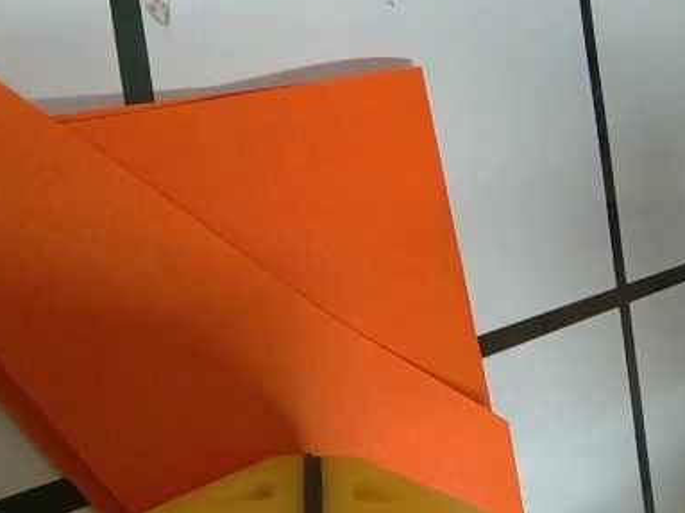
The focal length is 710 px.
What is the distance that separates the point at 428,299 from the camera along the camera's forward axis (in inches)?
4.22

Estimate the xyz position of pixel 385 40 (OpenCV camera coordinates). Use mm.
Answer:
(7, -34, 110)

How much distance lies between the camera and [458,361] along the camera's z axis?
0.111 m

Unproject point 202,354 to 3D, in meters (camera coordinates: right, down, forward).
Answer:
(-0.017, 0.012, 0.084)

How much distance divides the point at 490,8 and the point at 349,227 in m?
0.056

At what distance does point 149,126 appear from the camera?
82 mm

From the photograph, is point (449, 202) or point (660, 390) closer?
point (449, 202)

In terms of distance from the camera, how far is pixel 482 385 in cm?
11.4

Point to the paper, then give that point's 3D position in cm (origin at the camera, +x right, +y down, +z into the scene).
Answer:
(217, 283), at (-1.5, 0.3, 8.5)

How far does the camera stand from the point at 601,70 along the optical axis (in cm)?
14.8

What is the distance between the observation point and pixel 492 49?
4.96 inches

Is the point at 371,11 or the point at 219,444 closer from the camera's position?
the point at 219,444

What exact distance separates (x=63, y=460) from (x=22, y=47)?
46 mm

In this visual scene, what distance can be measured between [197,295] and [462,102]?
61mm

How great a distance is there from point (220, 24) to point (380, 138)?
27mm

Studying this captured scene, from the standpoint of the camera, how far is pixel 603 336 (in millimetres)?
145

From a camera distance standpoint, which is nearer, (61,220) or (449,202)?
(61,220)

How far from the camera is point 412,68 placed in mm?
107
